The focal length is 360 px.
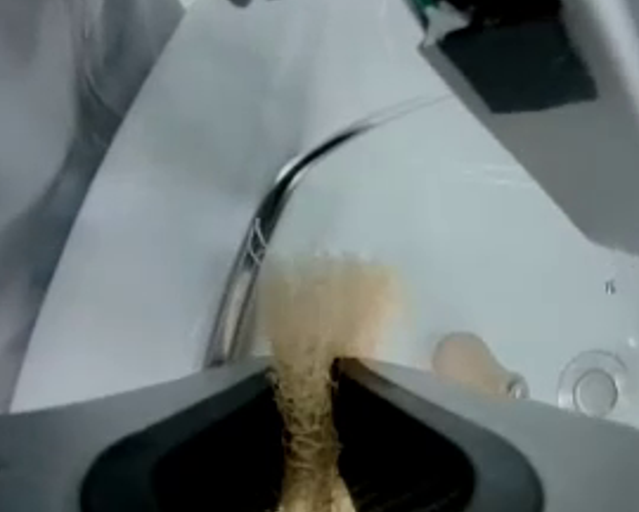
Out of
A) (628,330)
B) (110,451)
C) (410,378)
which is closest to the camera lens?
(110,451)

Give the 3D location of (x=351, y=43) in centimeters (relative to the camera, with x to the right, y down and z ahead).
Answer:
(2.4, -15.8, 23.5)

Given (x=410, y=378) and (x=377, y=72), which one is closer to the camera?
(x=410, y=378)

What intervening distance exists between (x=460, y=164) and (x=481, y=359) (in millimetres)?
138

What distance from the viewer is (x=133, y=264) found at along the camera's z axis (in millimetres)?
213

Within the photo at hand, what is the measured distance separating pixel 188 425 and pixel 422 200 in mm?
226

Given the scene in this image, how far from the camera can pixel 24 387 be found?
8.03 inches

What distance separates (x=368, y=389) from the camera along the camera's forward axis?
0.251ft

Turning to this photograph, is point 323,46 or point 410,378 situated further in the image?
point 323,46

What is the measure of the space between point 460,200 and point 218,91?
19.0 cm

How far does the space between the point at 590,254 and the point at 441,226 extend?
11.7 centimetres

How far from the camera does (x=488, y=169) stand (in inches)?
9.63

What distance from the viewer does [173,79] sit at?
21.9 centimetres

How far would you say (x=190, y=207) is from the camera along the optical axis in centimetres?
21.8

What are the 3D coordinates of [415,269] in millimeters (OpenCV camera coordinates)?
(67, 10, 249)

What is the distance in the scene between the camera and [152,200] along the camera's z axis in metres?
0.22

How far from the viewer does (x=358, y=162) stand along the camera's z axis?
9.77 inches

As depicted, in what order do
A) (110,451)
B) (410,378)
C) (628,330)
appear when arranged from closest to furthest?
(110,451), (410,378), (628,330)

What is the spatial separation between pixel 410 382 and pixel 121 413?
57 mm

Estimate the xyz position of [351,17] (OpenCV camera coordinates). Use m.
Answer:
(0.025, -0.183, 0.236)

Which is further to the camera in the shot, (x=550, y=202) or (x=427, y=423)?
(x=550, y=202)

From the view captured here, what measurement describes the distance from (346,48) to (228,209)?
148 mm

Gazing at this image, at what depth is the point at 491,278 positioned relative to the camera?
0.24m
